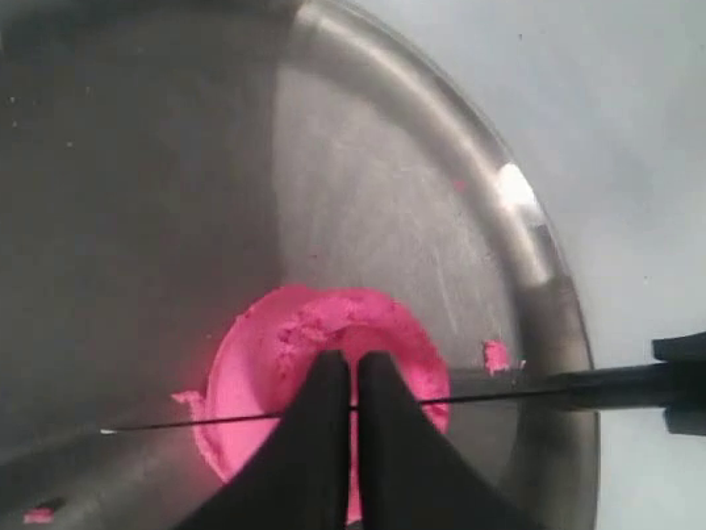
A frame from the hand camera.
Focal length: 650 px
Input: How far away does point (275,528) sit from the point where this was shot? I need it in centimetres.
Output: 6.7 centimetres.
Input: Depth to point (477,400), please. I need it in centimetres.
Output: 24.8 centimetres.
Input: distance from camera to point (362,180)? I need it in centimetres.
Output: 24.2 centimetres.
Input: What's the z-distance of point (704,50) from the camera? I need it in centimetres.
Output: 46.3 centimetres.
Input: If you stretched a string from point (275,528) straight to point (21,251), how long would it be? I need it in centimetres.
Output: 13.0 centimetres.
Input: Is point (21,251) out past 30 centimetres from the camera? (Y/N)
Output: N.
